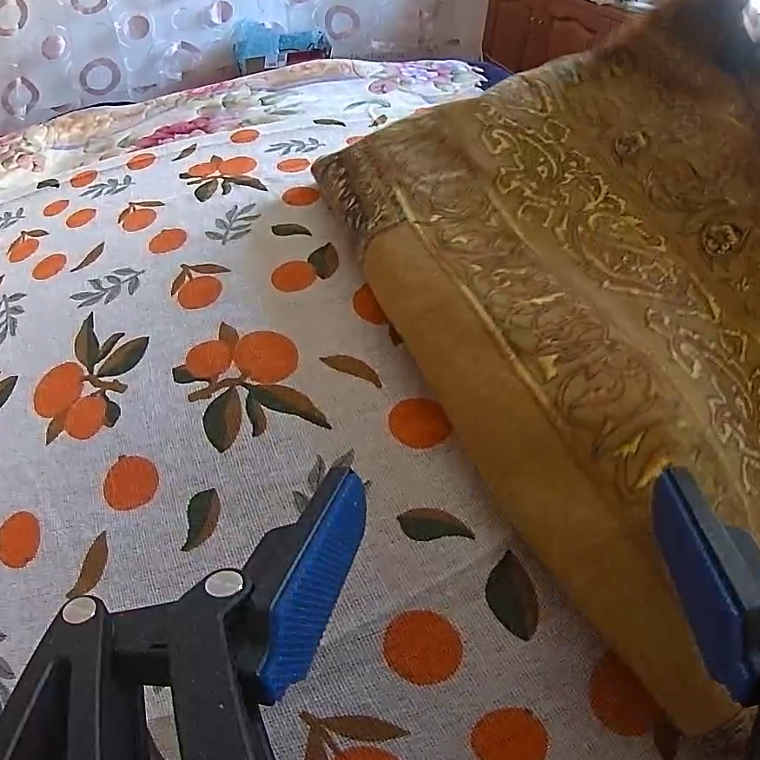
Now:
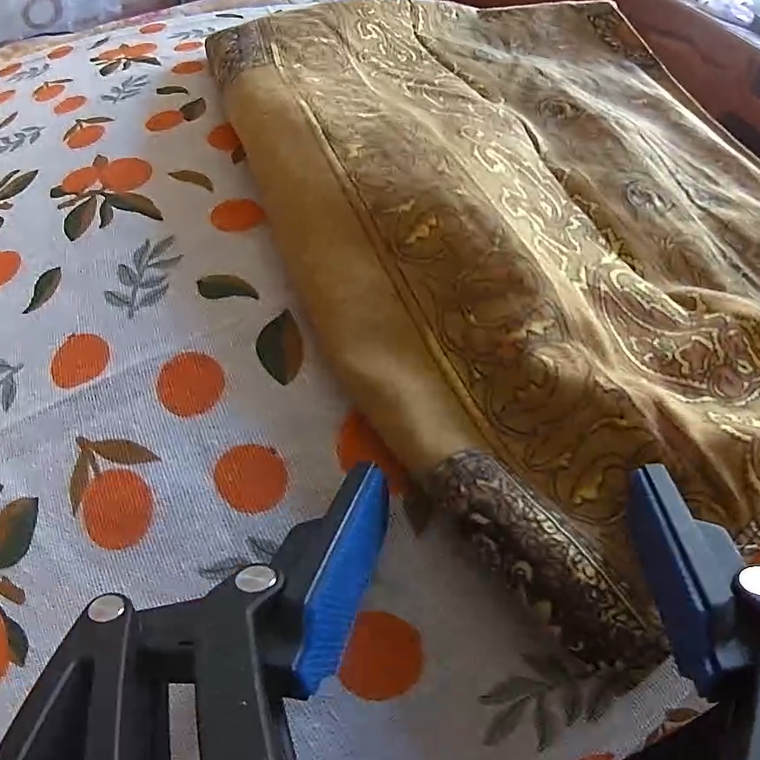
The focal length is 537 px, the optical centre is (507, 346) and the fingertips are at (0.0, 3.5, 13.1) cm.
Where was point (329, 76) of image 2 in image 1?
[475, 231]
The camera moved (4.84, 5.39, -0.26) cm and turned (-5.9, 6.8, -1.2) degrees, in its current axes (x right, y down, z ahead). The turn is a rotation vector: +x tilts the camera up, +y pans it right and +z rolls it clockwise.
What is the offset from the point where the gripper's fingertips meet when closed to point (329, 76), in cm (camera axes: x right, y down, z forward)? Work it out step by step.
Match in image 1: (475, 231)
Lens distortion: too large to triangulate
Depth by eye ≈ 20.4 cm
Right of the camera ≈ -7.8 cm
Down from the camera ≈ -11.8 cm
Offset = (right, down, depth) − fingertips = (-7.8, -11.8, 20.4) − (0.0, 3.5, 13.1) = (-7.8, -15.3, 7.3) cm
Is that point where the fingertips would close? no
